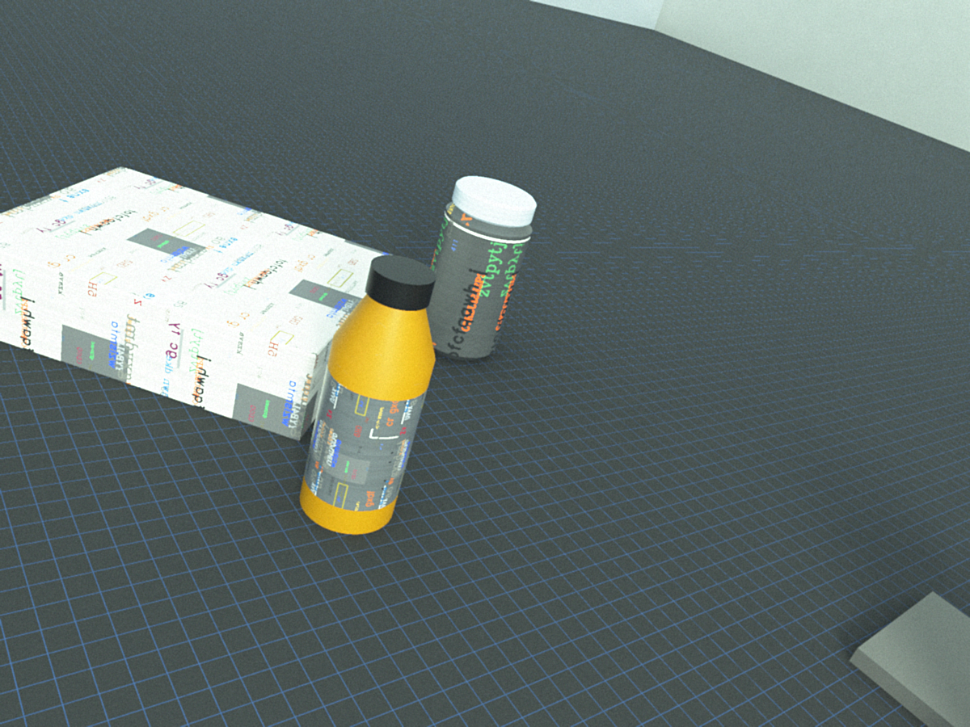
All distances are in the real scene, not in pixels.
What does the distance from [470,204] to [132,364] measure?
23.2 centimetres

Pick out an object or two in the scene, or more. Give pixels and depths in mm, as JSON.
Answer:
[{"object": "bottle", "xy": [371, 400], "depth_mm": 381}, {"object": "jar", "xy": [477, 265], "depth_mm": 567}]

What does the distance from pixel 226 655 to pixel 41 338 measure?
0.782 ft

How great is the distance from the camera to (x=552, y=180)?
111.8 cm

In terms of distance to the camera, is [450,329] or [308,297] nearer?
[308,297]

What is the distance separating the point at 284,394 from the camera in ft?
1.513

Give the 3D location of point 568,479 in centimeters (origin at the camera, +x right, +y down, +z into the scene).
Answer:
(5.1, 7.1, 51.3)

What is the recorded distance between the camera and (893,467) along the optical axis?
0.648m

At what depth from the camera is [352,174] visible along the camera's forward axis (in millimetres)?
911

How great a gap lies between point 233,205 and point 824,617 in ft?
1.520

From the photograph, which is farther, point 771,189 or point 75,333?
point 771,189

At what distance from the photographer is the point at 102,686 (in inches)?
12.27

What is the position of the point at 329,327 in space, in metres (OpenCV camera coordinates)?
(-0.089, -0.020, 0.479)

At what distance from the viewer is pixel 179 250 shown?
0.512 m

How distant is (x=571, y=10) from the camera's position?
12.466 ft

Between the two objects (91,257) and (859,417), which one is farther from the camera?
(859,417)

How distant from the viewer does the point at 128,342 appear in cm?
46.4

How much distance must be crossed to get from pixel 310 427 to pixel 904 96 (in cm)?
338.9
